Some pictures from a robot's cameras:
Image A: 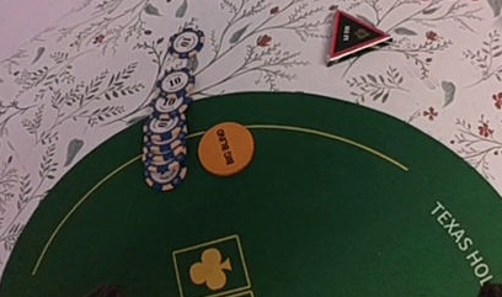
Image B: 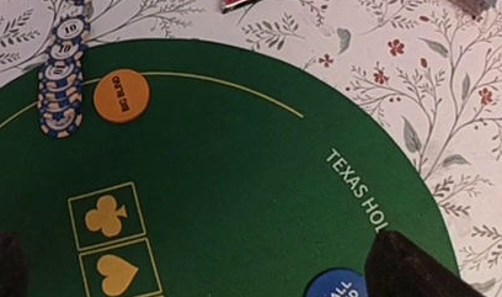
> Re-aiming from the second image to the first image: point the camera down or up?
up
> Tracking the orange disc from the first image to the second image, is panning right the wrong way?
yes
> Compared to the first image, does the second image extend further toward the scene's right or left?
right
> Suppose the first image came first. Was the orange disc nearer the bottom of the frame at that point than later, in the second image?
yes
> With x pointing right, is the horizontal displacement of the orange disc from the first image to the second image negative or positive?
negative
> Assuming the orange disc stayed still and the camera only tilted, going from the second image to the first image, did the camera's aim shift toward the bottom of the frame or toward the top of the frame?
toward the top of the frame
